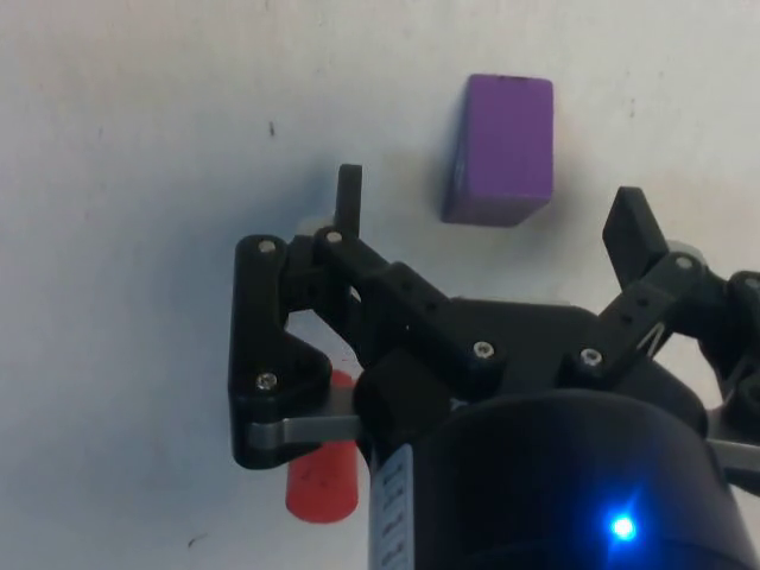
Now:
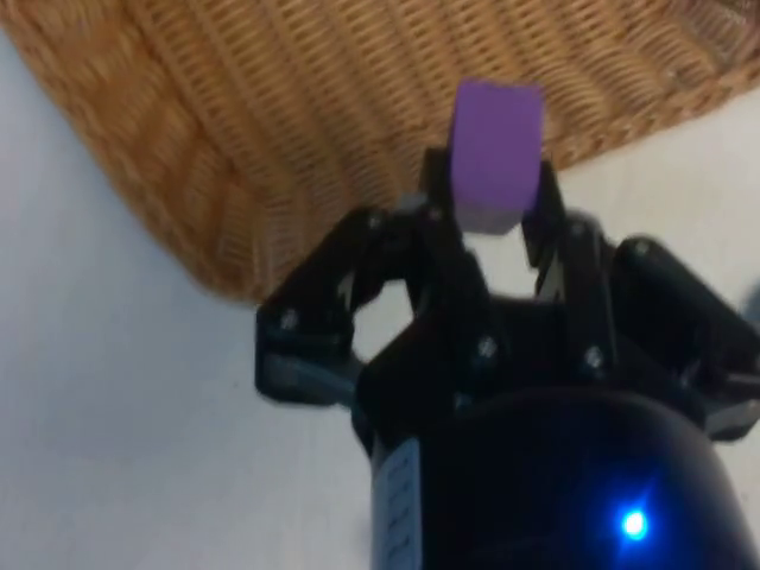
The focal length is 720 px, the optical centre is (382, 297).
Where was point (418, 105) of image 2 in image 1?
out of view
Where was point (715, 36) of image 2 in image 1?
out of view
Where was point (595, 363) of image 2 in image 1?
moved
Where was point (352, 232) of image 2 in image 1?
moved
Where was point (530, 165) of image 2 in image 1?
moved
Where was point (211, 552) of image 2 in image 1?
[11, 480]
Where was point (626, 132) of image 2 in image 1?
out of view
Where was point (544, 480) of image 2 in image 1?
on the gripper
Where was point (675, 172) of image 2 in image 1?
out of view
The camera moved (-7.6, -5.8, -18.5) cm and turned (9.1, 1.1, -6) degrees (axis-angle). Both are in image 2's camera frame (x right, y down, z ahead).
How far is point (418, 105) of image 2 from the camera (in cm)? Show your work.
Same point in image 1: out of view, so can't triangulate
Depth by eye ≈ 35.8 cm
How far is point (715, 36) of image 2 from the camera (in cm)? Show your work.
Same point in image 1: out of view, so can't triangulate
Depth by eye ≈ 32.2 cm
